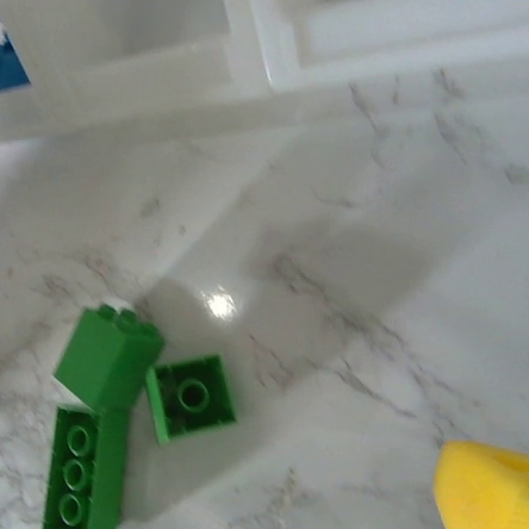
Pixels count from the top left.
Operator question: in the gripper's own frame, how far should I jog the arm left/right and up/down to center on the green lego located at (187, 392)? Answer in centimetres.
In the tool frame, pointing the fingers straight at the green lego located at (187, 392) calls for a shift of 1cm left and 6cm down.

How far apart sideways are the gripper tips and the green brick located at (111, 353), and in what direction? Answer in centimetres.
4cm left to line up with the green brick located at (111, 353).

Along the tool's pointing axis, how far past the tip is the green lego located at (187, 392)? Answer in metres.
Around 0.10m forward.

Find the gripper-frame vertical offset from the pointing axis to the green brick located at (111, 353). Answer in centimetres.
The TCP, moving up or down in gripper coordinates to center on the green brick located at (111, 353), needs to go 5cm down.

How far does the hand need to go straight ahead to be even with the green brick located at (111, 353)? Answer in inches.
Around 4in forward.

